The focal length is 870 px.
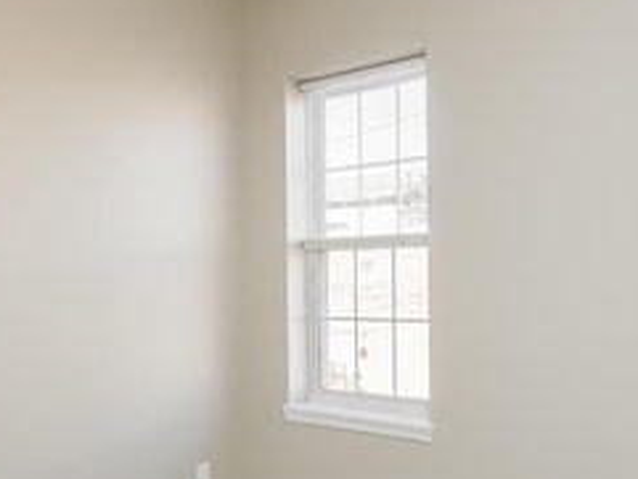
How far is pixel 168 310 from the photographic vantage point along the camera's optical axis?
3768 mm

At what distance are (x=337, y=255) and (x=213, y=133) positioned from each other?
79cm

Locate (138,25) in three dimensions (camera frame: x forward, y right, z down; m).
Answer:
(3.71, -0.76, -0.90)

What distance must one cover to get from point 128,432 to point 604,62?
7.61ft

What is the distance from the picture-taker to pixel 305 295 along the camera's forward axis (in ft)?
13.1

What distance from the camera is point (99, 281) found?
352 centimetres

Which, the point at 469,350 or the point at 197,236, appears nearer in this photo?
the point at 469,350

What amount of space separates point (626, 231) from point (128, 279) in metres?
1.96

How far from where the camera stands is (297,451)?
12.7ft

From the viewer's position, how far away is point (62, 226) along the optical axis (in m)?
3.40

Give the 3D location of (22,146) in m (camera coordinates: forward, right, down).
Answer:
(3.29, -1.12, -0.34)

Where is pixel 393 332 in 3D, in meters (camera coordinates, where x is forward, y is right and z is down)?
(3.68, 0.31, 0.39)

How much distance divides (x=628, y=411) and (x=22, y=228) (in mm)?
2243

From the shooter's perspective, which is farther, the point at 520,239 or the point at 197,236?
the point at 197,236

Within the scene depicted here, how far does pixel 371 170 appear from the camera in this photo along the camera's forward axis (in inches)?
149

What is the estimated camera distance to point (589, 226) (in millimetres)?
2942

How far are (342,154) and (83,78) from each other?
1.16 meters

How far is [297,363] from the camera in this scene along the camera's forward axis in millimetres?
3964

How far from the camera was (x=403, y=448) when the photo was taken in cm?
348

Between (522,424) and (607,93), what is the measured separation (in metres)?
1.18
